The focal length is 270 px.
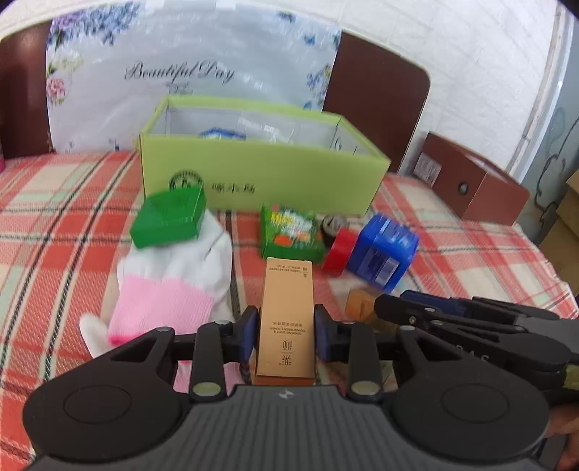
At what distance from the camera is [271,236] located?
0.254 meters

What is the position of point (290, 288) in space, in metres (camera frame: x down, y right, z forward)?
(0.024, 0.002, 0.147)

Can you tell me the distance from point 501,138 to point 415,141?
35.3 cm

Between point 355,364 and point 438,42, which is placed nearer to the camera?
point 355,364

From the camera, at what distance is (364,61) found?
14.37 inches

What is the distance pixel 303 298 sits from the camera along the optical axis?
0.143 m

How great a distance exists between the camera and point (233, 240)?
0.266 metres

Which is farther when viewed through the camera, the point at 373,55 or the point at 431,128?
the point at 431,128

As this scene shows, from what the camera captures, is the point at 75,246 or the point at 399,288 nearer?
the point at 75,246

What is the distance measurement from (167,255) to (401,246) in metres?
0.208

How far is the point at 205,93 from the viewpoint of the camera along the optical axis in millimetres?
354

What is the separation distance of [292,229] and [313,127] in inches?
8.72

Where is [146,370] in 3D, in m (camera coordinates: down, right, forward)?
(0.035, -0.039, 0.062)

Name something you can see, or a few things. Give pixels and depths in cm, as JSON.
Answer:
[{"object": "pink-cuffed white glove", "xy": [173, 287], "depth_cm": 18.2}, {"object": "tall tan carton", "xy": [286, 319], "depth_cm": 13.2}, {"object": "open lime-green box", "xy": [260, 180], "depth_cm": 27.8}, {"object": "plaid-covered bench", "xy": [72, 231], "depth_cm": 21.7}, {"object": "green box", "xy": [168, 221], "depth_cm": 20.0}]

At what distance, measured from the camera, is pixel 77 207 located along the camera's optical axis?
0.791ft

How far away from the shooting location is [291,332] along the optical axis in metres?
0.127

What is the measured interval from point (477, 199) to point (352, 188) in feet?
0.972

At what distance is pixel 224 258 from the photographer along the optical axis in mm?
219
